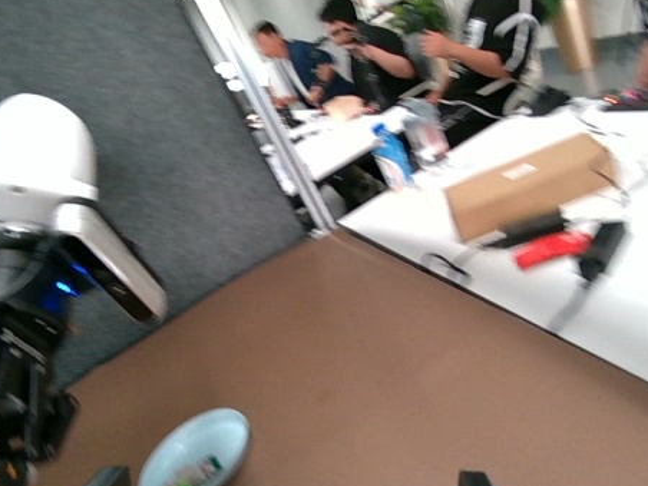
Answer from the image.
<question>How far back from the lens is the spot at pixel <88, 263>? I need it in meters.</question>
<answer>approximately 0.439 m</answer>
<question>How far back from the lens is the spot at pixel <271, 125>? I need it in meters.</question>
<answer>approximately 1.422 m</answer>
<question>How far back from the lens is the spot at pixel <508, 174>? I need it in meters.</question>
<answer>approximately 1.101 m</answer>
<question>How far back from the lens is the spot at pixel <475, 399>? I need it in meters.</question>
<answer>approximately 0.683 m</answer>
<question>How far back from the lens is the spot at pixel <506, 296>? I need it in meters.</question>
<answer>approximately 0.848 m</answer>
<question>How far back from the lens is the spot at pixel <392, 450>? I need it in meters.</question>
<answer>approximately 0.670 m</answer>
